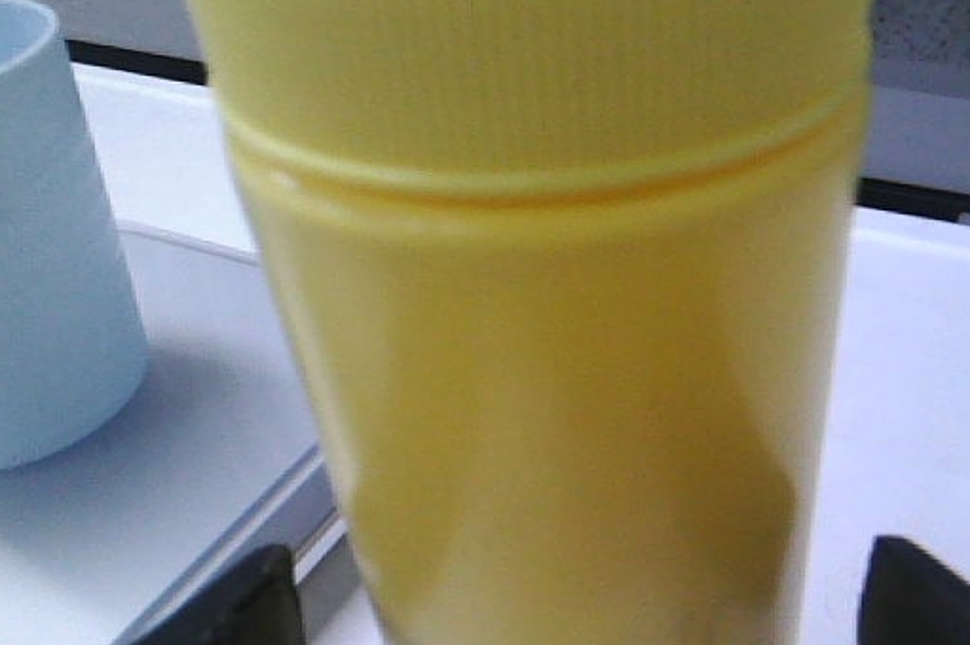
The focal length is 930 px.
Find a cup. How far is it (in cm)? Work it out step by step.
Position in the image: (59, 325)
Edge pixels: (61, 40), (61, 448)
Size in pixels = 448 − 40 = 408 px
Actual size ≈ 8.5 cm
Distance = focal length × actual size ÷ size in pixels = 930 × 8.5 ÷ 408 = 19.4 cm
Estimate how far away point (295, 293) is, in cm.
8.6
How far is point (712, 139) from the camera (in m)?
0.08
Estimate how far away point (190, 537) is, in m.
0.19
